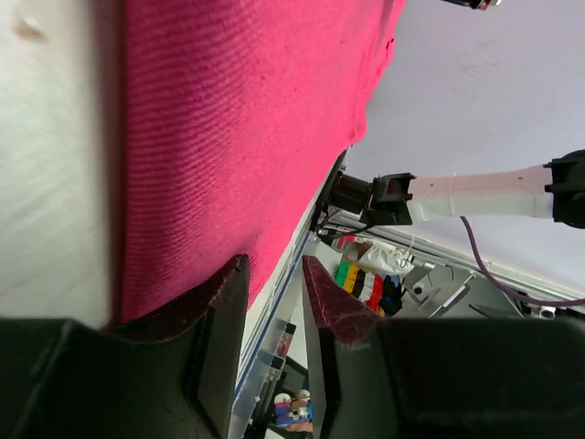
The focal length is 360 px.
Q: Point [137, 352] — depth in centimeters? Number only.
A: 4
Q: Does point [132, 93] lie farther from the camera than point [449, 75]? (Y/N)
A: N
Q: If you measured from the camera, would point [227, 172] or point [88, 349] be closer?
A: point [88, 349]
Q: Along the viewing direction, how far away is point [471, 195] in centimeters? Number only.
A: 54
